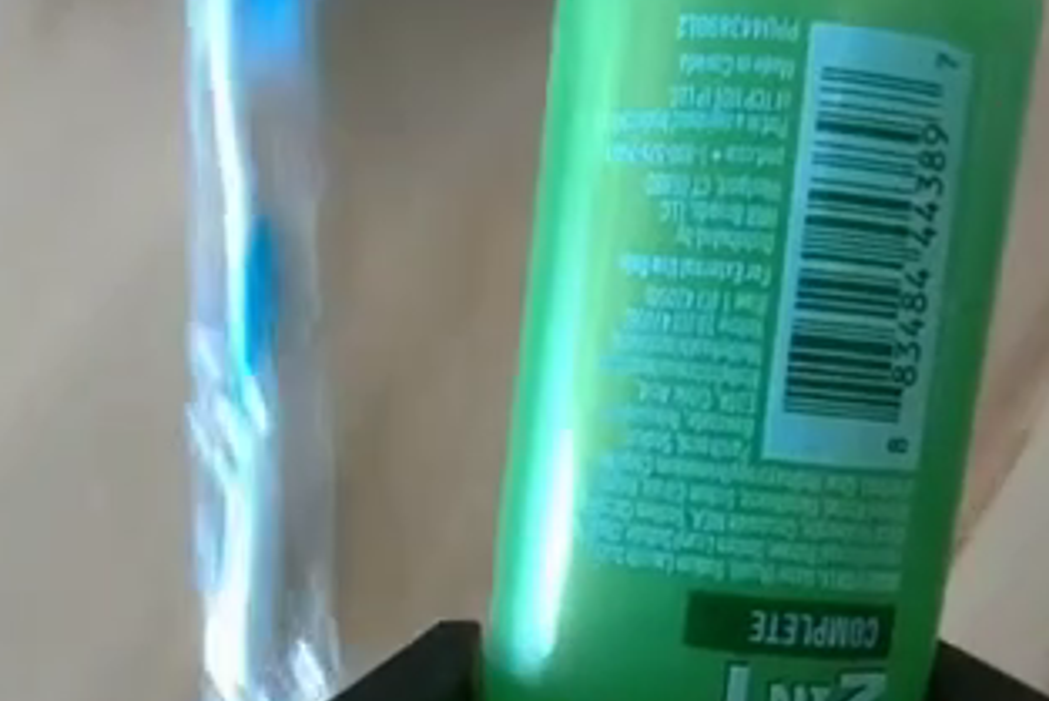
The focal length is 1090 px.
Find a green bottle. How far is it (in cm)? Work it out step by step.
Position in the image: (759, 397)
Edge pixels: (505, 484), (951, 534)
Span in pixels = √((951 - 505)² + (534 - 484)²) = 449 px
Actual span ≈ 3.6 cm
Distance = focal length · actual span / span in pixels = 1090 · 3.6 / 449 = 8.7 cm
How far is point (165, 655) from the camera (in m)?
0.209
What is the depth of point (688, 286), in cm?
8.1
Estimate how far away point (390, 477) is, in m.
0.219
